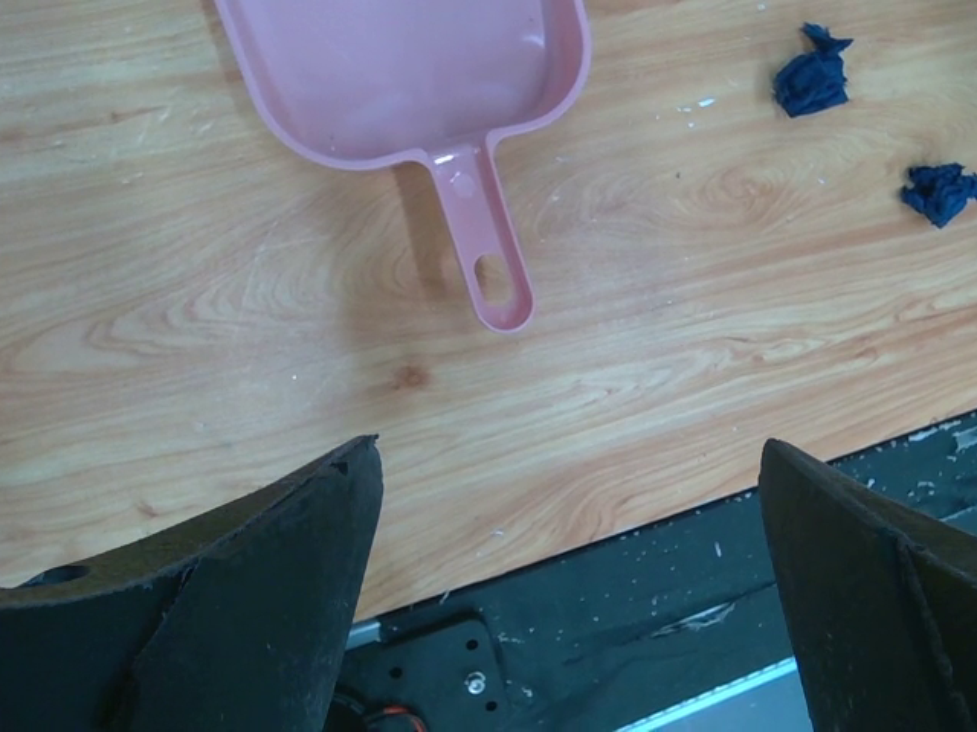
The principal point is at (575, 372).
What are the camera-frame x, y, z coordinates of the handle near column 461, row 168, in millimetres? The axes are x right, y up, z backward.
(-48, 86, -277)

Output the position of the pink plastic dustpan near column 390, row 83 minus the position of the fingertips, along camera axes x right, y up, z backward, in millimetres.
(-79, 144, -137)

